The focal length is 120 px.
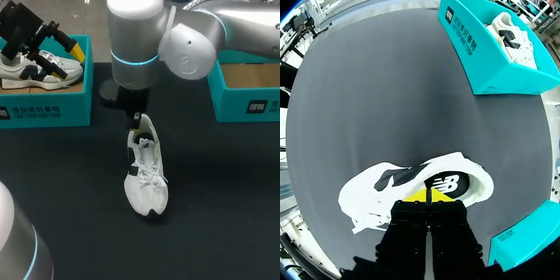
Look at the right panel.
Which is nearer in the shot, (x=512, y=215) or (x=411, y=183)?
(x=411, y=183)

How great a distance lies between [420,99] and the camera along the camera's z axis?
256 mm

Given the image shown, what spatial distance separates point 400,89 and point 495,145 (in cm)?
25.7

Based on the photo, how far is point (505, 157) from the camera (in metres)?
0.25

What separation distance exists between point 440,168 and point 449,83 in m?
0.20

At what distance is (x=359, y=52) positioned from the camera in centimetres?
26.9

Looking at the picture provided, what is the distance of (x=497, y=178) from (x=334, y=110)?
44.5cm

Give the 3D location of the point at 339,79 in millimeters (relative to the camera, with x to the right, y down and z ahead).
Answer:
(-233, -171, 262)

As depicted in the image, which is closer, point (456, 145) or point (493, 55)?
point (493, 55)

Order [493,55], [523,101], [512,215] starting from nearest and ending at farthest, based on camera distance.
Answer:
1. [493,55]
2. [512,215]
3. [523,101]

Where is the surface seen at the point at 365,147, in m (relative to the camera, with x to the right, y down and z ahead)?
(-0.120, 0.015, 0.248)

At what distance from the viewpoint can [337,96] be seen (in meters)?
0.26

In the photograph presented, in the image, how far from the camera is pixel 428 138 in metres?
0.25

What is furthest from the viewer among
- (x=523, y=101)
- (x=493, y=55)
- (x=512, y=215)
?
(x=523, y=101)

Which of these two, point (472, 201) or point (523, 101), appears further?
point (523, 101)

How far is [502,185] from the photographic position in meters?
0.24

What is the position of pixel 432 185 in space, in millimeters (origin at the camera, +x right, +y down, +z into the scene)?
(22, 79, 202)

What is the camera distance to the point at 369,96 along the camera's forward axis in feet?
0.84

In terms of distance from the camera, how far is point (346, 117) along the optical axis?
253mm

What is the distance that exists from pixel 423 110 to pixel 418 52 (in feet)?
0.56

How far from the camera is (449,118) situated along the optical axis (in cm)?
25.4

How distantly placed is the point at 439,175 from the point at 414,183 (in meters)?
0.06

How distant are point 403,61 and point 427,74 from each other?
7.3 cm
